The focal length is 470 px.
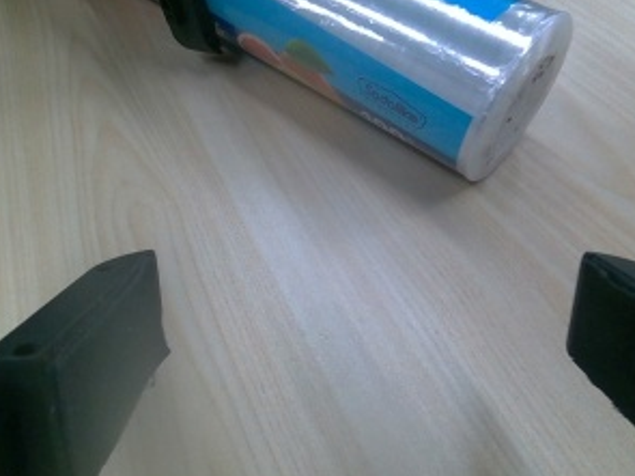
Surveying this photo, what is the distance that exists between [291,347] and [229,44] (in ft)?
0.519

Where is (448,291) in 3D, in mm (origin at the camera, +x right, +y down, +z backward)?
(43, 18, -152)

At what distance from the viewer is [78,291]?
7.8 cm

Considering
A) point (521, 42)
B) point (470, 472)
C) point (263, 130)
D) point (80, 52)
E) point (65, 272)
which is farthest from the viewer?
point (80, 52)

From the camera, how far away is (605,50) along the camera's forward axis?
0.706ft

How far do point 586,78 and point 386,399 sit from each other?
17.0 centimetres

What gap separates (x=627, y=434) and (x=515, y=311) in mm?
43

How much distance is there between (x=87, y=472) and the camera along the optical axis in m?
0.068

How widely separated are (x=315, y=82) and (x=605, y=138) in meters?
0.119

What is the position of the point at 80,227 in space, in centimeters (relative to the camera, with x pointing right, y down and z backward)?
(-9.0, -0.4, -17.9)

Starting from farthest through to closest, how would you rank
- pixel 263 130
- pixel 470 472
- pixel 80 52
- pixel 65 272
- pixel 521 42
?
pixel 80 52 → pixel 263 130 → pixel 65 272 → pixel 521 42 → pixel 470 472

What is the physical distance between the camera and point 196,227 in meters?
0.175

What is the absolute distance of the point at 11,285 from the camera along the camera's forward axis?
0.165 meters

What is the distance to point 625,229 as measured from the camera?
0.524ft

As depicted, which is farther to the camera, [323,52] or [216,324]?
[323,52]

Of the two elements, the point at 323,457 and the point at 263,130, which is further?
the point at 263,130

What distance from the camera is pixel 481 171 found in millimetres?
169

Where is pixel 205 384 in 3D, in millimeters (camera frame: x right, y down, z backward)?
(-34, 44, -141)

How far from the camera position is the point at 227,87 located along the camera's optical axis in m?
0.221

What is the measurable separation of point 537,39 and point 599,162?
0.062 m

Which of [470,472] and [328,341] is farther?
[328,341]

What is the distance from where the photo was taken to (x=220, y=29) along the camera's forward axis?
213 millimetres

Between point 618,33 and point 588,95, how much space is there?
2.03 inches
